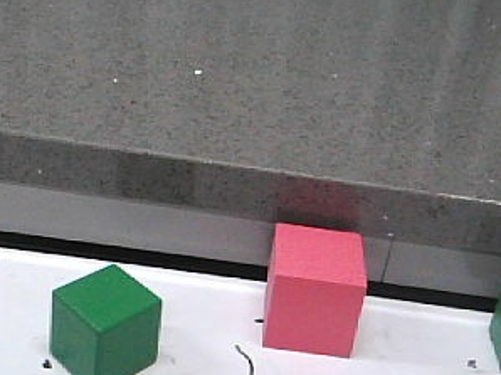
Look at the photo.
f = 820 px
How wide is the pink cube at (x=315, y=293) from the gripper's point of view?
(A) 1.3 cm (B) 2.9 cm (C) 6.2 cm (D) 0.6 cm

C

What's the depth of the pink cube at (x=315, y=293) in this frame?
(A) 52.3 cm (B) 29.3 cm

A

